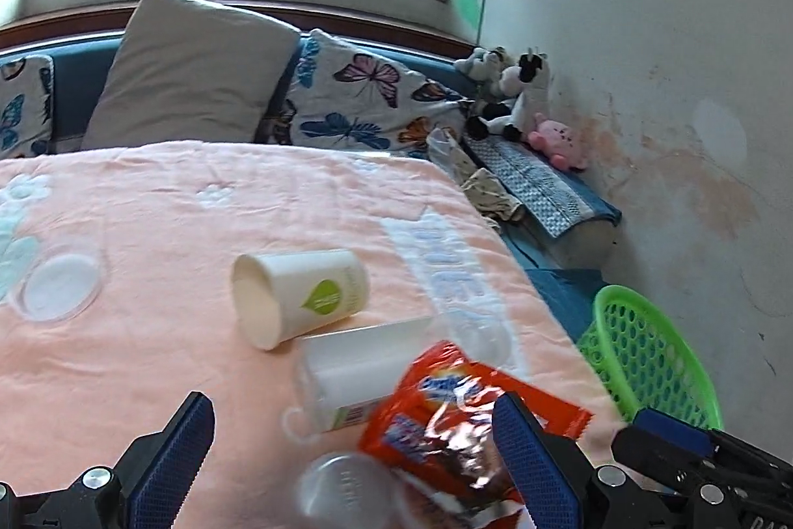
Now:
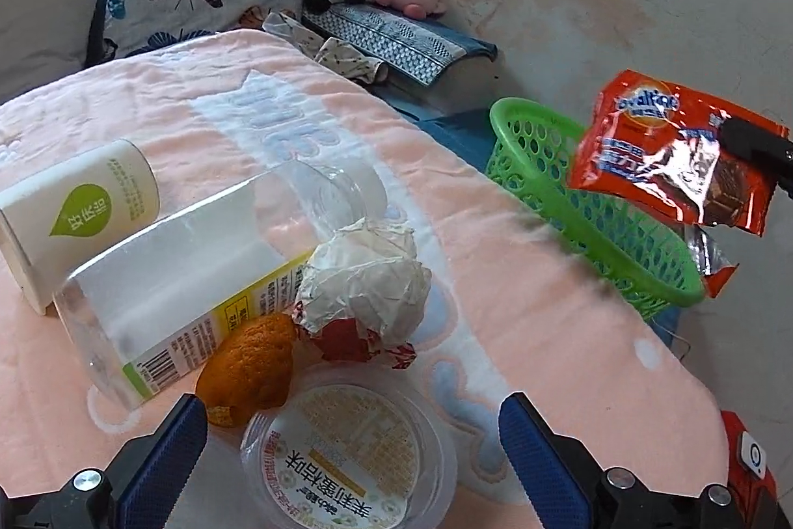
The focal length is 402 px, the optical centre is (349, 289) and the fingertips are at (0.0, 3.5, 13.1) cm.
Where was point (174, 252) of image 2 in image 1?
[366, 345]
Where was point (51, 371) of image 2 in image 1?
[256, 388]
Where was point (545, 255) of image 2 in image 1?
[598, 416]
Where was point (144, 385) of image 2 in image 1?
[339, 421]
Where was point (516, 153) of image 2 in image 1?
[604, 337]
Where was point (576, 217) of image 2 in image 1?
[628, 395]
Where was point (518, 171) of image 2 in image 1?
[600, 350]
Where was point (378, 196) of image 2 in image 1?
[505, 349]
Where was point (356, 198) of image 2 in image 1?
[491, 346]
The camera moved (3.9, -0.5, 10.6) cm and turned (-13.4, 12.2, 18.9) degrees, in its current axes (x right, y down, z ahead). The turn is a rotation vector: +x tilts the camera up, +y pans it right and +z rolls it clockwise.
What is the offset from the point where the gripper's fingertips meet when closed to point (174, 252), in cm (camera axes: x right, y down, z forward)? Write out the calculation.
Same point in image 1: (366, 345)
Lens distortion: too large to triangulate
Depth by eye: about 16.3 cm
Right of the camera: about -7.7 cm
Down from the camera: about -1.6 cm
Offset = (right, down, depth) - fingertips = (-7.7, -1.6, 16.3) - (0.0, 3.5, 13.1) = (-7.7, -5.1, 3.2) cm
Would closing now pinch that exact spot? no
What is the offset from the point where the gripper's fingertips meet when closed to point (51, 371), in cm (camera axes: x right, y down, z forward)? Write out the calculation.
Same point in image 1: (256, 388)
Lens distortion: too large to triangulate
Depth by eye: about 14.6 cm
Right of the camera: about -13.9 cm
Down from the camera: about 3.8 cm
Offset = (right, down, depth) - fingertips = (-13.9, 3.8, 14.6) - (0.0, 3.5, 13.1) = (-13.9, 0.3, 1.5) cm
Would closing now pinch that exact spot? no
